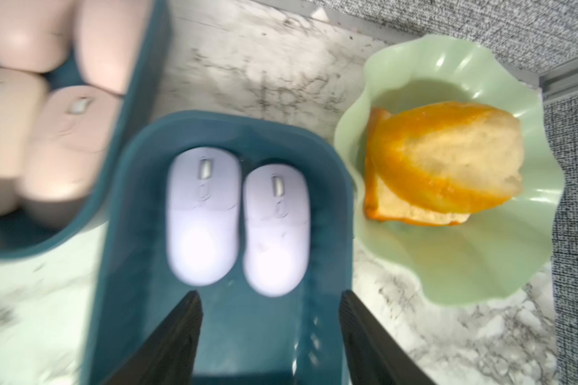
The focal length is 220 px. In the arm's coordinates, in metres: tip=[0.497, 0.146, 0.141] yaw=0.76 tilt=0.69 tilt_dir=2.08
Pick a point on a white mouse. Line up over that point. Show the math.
White mouse: pixel (275, 187)
Where the gripper would land: (253, 272)
Gap right in the image ≈ 0.016 m
Gap up in the image ≈ 0.063 m
Image right, in the arm's axes = (cos(yaw), sin(yaw)) = (cos(0.76), sin(0.76)) = (0.725, 0.689)
Image up, in the arm's axes = (-sin(yaw), cos(yaw)) = (-0.689, 0.725)
Move = gap right * image right + gap up * image up = 0.016 * (0.725, 0.689) + 0.063 * (-0.689, 0.725) = (-0.032, 0.057) m
Target = tip + move = (0.497, 0.146) + (-0.032, 0.057) = (0.465, 0.203) m
Length of the move = sqrt((-0.032)^2 + 0.057^2) = 0.065 m
Lined up before the move (within 0.02 m)? 0.065 >= 0.02, so no
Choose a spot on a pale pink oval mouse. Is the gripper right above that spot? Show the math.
Pale pink oval mouse: pixel (66, 151)
Where the gripper would land: (253, 272)
Gap right in the image ≈ -0.142 m
Gap up in the image ≈ 0.083 m
Image right, in the arm's axes = (cos(yaw), sin(yaw)) = (cos(0.76), sin(0.76)) = (0.725, 0.689)
Image up, in the arm's axes = (-sin(yaw), cos(yaw)) = (-0.689, 0.725)
Move = gap right * image right + gap up * image up = -0.142 * (0.725, 0.689) + 0.083 * (-0.689, 0.725) = (-0.160, -0.038) m
Target = tip + move = (0.497, 0.146) + (-0.160, -0.038) = (0.337, 0.108) m
Length of the move = sqrt((-0.160)^2 + (-0.038)^2) = 0.164 m
Lined up (within 0.02 m)? 0.164 >= 0.02, so no
